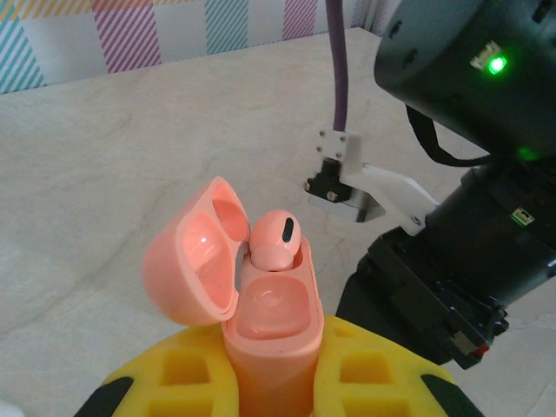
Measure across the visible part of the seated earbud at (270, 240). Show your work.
Real size ≈ 1.5 cm
Edge pixels: (249, 240), (300, 240)
Size in pixels = 300 - 249 = 51 px
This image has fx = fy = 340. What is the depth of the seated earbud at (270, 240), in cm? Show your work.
Depth = focal length * real size / size in pixels = 340 * 1.5 / 51 = 10.0 cm
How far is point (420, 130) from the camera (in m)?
0.17
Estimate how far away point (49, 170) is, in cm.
35.6
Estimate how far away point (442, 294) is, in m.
0.15
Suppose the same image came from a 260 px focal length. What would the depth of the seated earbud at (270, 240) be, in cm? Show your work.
Depth = focal length * real size / size in pixels = 260 * 1.5 / 51 = 7.6 cm
